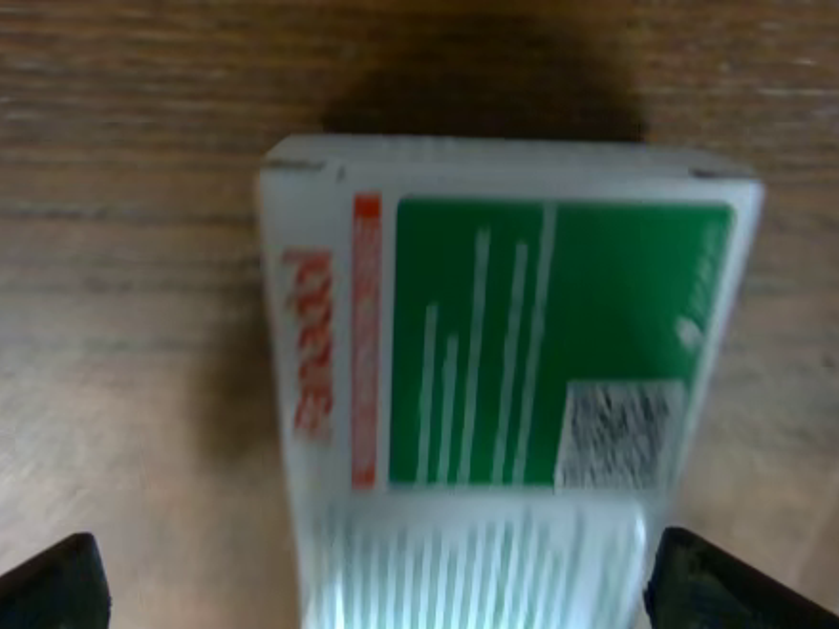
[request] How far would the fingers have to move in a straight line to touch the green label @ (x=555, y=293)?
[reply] 5.3 centimeters
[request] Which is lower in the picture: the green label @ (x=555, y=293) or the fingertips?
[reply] the fingertips
